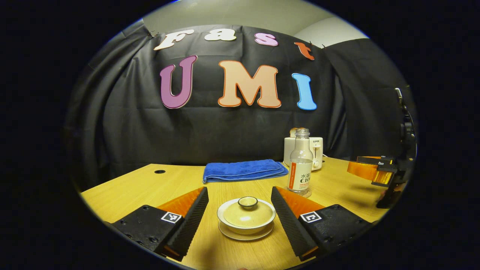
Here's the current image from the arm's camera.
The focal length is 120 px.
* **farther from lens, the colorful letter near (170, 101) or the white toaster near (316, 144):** colorful letter
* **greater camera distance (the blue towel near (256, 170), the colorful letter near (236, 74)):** colorful letter
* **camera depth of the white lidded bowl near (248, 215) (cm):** 11.6
